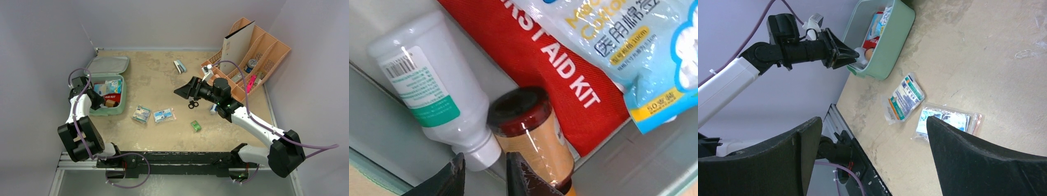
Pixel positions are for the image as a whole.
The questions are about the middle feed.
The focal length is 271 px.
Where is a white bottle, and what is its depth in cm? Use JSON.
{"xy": [435, 94], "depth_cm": 14.4}
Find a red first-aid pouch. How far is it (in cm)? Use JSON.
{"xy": [529, 47], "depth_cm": 17.4}
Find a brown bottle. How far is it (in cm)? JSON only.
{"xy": [532, 129], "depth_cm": 16.9}
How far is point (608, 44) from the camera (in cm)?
15.7
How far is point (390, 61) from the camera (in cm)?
13.5
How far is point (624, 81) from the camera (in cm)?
17.0
